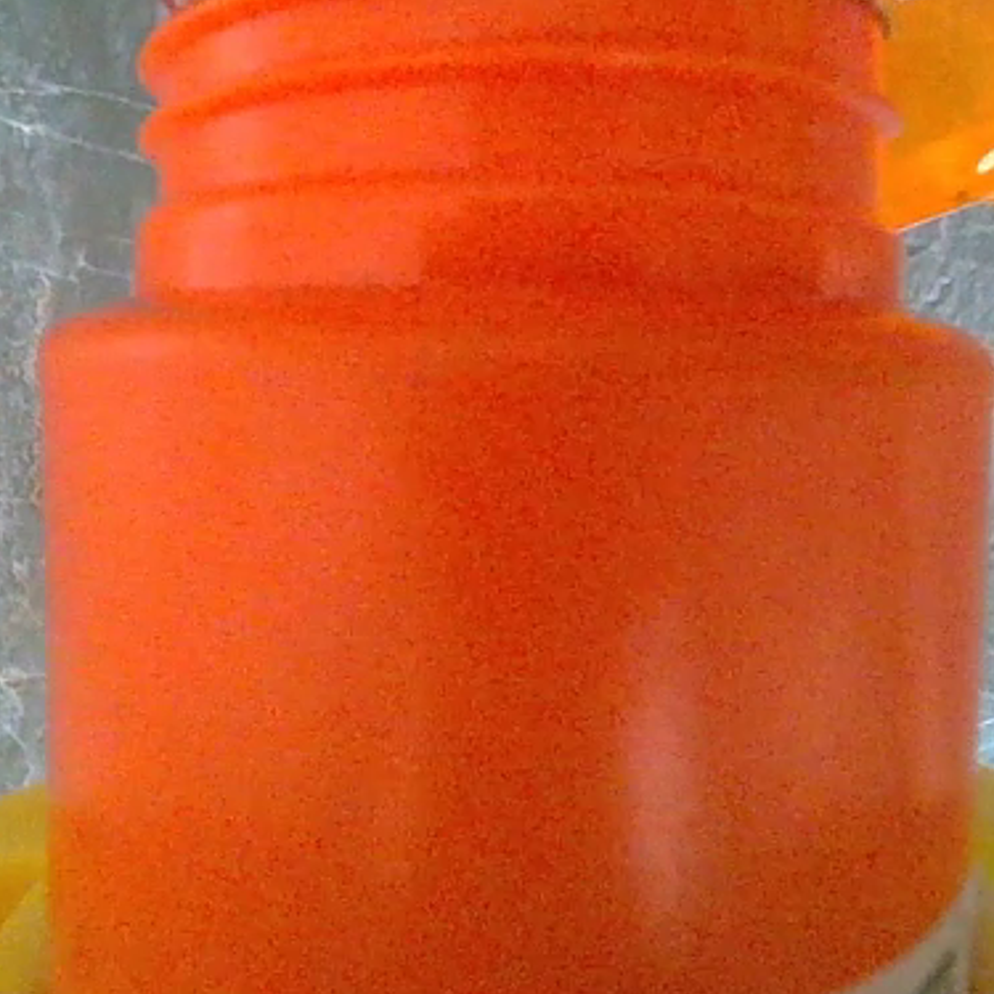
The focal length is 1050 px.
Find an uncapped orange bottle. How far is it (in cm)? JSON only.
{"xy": [512, 552], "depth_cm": 4.7}
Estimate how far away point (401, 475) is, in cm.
4.7
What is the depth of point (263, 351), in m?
0.05
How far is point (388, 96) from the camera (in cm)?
5.1
